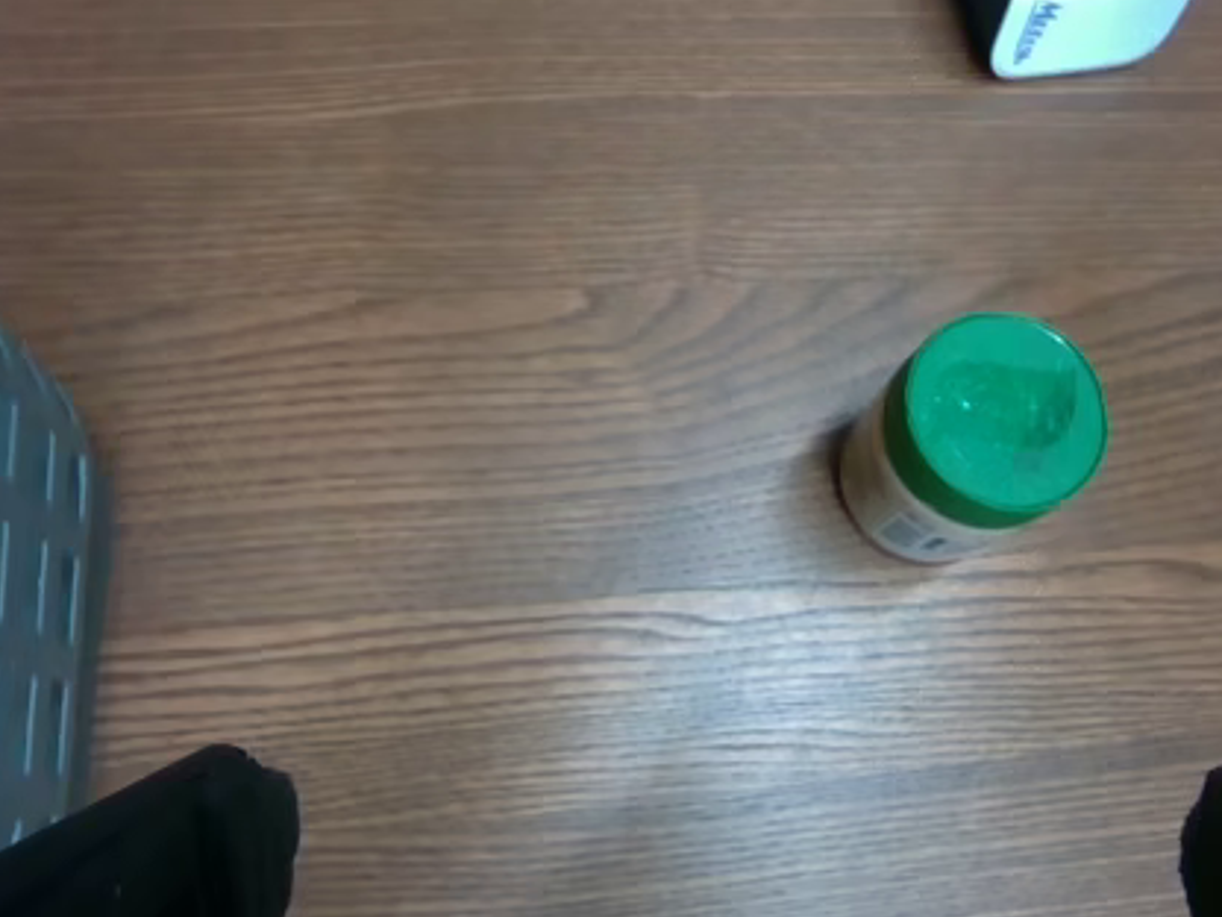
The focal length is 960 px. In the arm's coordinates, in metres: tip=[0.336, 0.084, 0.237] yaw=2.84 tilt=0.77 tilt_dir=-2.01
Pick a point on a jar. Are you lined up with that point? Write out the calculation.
Jar: pixel (976, 439)
Spot straight below the gripper: (638, 775)
Gap right in the picture: about 0.095 m
Gap up in the picture: about 0.098 m
Picture right, in the arm's axes = (cos(yaw), sin(yaw)) = (cos(2.84), sin(2.84)) = (-0.955, 0.297)
Picture up, in the arm's axes = (-sin(yaw), cos(yaw)) = (-0.297, -0.955)
Move = gap right * picture right + gap up * picture up = 0.095 * (-0.955, 0.297) + 0.098 * (-0.297, -0.955) = (-0.120, -0.065) m
New position = tip + move = (0.336, 0.084) + (-0.120, -0.065) = (0.216, 0.019) m
Distance to move = sqrt((-0.120)^2 + (-0.065)^2) = 0.136 m
Lined up (within 0.02 m)? 0.136 >= 0.02, so no
